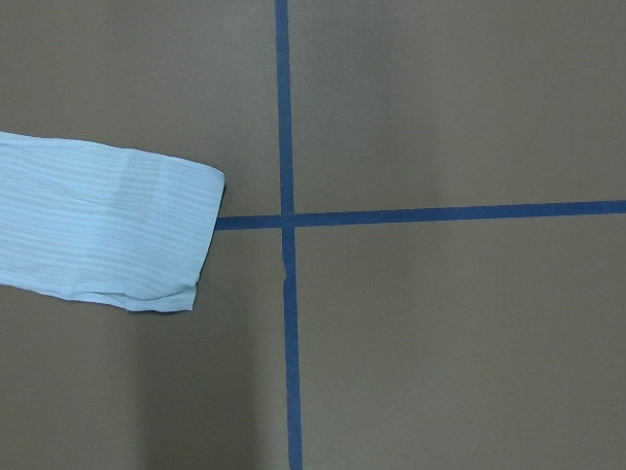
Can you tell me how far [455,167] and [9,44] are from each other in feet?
1.210

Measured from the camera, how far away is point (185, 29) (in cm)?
38.3

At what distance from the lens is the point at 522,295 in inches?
14.09

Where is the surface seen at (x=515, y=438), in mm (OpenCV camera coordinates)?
(148, 149, 347)

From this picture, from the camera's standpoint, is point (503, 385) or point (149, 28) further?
point (149, 28)

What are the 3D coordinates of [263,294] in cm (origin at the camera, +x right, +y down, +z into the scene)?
(-3.8, 4.5, 35.9)

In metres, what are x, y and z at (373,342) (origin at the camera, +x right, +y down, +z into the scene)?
(0.045, 0.080, 0.355)

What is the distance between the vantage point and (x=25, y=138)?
1.223 feet

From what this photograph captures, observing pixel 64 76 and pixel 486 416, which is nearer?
pixel 486 416

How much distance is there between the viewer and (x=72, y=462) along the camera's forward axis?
1.137 feet

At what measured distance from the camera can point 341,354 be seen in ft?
1.162

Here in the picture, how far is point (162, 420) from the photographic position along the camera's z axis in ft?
1.147

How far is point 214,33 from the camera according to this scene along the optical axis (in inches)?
15.05

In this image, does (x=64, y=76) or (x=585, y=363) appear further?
(x=64, y=76)

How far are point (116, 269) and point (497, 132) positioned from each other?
1.021 ft

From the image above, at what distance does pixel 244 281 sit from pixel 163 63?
186 millimetres

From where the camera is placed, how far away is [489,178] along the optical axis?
0.367m

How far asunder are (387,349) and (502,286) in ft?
0.326

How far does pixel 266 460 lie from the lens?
0.346 metres

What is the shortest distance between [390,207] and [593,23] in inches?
8.73

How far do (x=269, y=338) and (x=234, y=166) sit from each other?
134 mm
